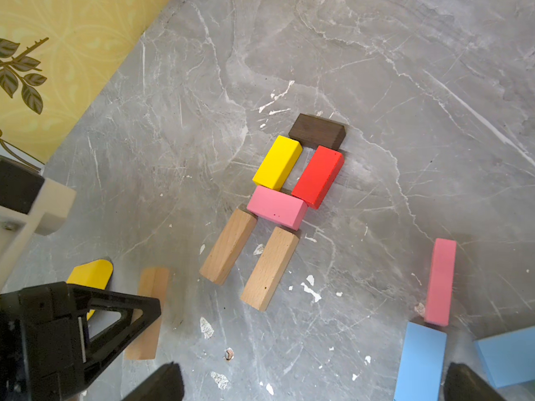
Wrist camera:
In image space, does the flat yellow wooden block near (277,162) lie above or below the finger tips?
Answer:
above
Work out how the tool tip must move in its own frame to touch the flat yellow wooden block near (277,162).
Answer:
3.5 centimeters left, 0.2 centimeters up, 24.1 centimeters forward
